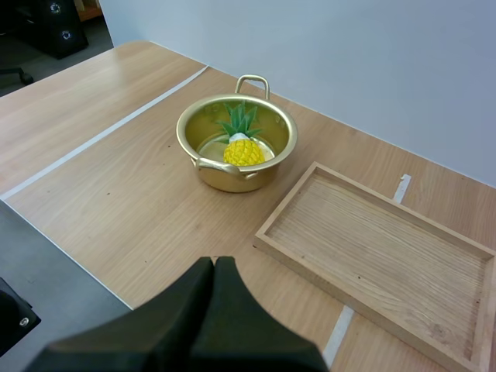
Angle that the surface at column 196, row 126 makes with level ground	80°
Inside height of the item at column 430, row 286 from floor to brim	0.016 m
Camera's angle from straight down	40°
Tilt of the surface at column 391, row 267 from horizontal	1°
